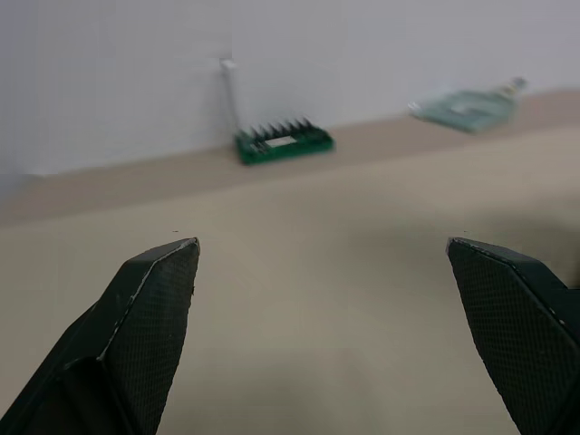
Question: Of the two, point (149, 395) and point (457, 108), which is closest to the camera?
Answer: Point (149, 395).

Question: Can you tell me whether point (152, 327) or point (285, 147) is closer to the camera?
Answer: Point (152, 327).

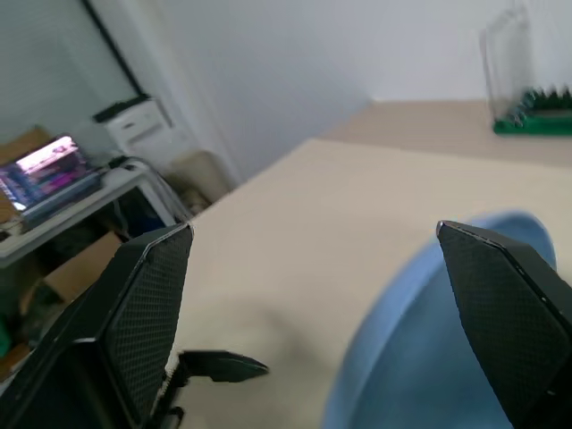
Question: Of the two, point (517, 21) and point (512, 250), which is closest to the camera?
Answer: Point (512, 250).

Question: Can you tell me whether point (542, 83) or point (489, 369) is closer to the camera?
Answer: Point (489, 369).

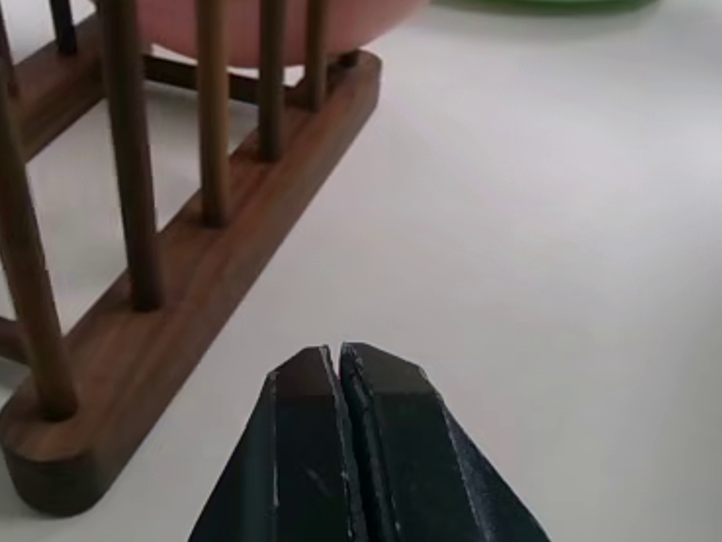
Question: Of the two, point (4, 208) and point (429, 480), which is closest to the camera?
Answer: Point (429, 480).

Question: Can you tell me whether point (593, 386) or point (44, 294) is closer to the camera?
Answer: Point (44, 294).

